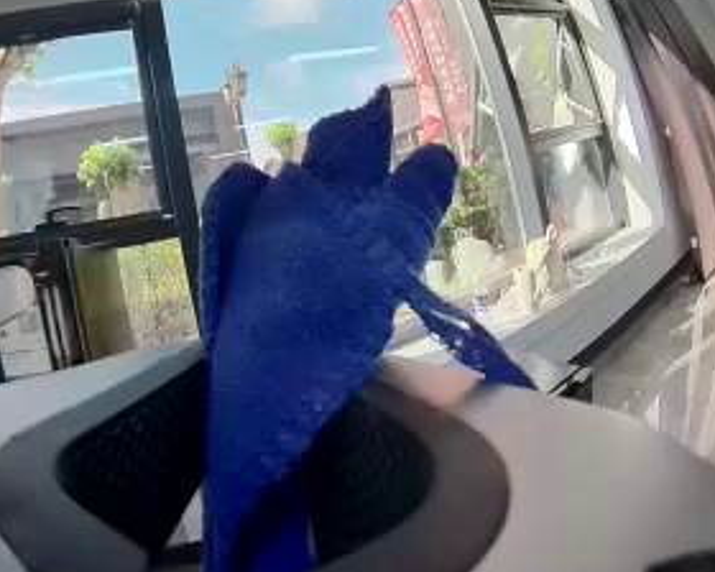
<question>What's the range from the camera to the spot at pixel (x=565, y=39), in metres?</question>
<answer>2.21</answer>
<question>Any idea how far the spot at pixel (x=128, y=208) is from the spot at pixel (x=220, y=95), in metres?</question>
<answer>0.56</answer>
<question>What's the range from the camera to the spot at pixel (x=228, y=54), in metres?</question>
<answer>1.24</answer>
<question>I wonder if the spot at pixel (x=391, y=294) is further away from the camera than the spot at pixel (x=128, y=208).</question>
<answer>No</answer>
